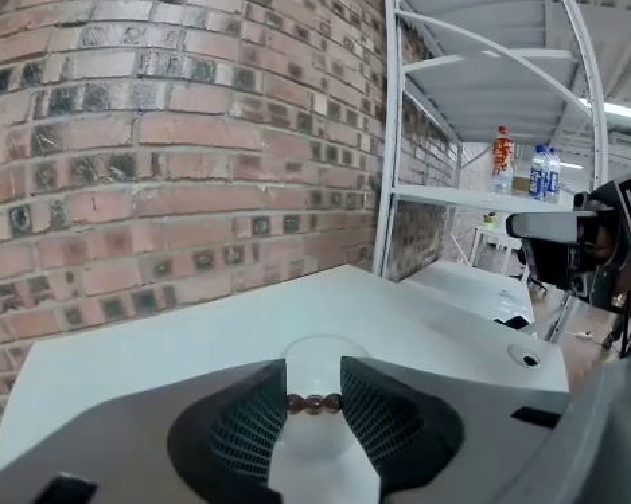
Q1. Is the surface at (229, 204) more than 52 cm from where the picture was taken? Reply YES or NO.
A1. NO

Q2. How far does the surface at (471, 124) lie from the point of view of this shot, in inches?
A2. Roughly 31.0 in

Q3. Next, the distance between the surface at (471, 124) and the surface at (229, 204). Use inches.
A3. Roughly 47.0 in

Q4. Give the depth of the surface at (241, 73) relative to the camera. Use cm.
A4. Roughly 31.3 cm

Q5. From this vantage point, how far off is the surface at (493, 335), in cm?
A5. Roughly 31.9 cm

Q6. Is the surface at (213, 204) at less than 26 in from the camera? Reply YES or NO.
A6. YES

